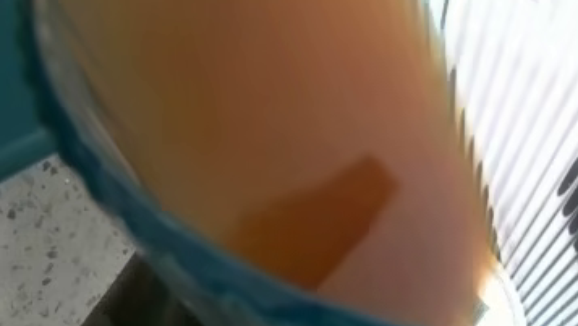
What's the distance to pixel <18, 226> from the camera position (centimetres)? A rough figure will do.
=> 17 centimetres
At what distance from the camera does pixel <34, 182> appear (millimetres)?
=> 177 millimetres
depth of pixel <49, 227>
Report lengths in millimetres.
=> 181 millimetres
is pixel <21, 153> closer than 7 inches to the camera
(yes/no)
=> yes
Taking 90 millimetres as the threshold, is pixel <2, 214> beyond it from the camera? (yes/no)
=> yes
